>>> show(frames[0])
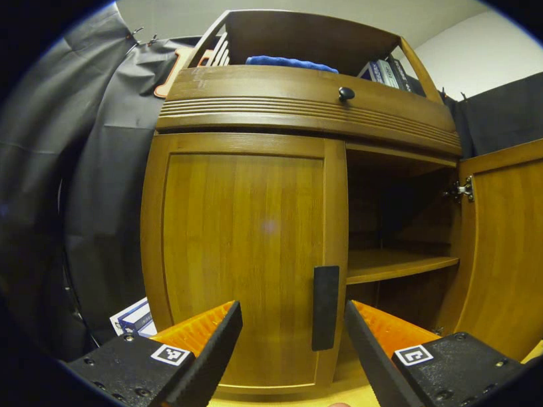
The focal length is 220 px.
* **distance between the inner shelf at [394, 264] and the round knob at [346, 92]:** 0.319 m
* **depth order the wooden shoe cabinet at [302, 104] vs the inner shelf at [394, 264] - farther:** the inner shelf
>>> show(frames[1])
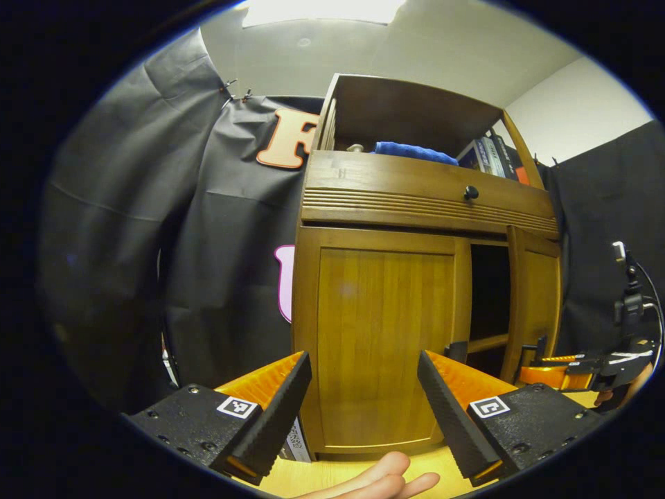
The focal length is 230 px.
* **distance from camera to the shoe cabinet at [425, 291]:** 0.262 m
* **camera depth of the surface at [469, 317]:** 0.255 m
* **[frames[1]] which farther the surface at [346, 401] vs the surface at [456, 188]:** the surface at [456, 188]
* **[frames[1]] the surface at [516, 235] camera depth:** 0.228 m
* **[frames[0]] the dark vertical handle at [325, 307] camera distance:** 0.215 m
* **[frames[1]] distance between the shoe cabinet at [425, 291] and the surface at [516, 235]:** 0.162 m
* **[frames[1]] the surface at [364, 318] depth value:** 0.255 m
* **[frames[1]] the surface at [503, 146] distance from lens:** 0.436 m
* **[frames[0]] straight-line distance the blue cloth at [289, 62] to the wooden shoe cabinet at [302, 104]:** 0.122 m
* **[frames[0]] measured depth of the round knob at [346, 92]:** 0.231 m
